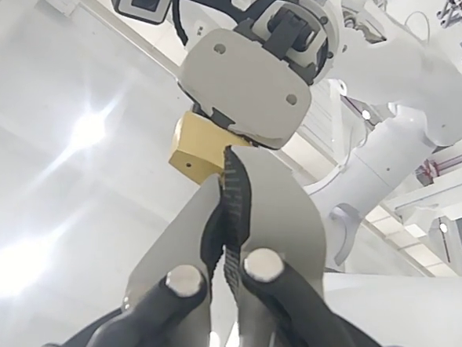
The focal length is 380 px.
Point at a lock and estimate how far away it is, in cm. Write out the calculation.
Location: (194, 150)
Endpoints: (190, 179), (218, 126)
Span in the image = sqrt((218 - 190)^2 + (179 - 126)^2) = 60 px
Physical span: about 2.4 cm
Depth = focal length * physical span / span in the image = 380 * 2.4 / 60 = 15.2 cm
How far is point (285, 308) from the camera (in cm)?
7.9
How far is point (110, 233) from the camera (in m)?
4.245
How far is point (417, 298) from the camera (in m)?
0.393
